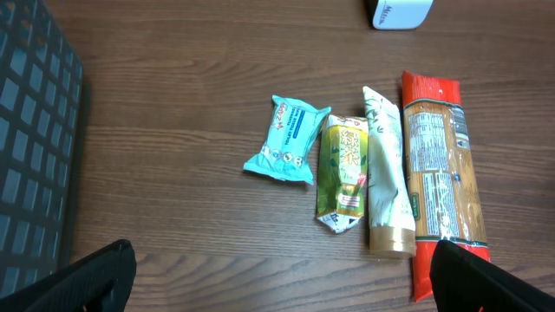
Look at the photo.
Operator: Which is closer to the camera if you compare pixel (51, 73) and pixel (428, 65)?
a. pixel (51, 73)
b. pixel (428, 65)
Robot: a.
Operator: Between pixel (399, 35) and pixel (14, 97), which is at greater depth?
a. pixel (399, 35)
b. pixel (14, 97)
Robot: a.
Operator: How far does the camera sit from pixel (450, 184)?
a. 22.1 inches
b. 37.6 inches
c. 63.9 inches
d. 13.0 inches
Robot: d.
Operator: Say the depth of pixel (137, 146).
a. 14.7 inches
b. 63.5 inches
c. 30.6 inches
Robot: a.
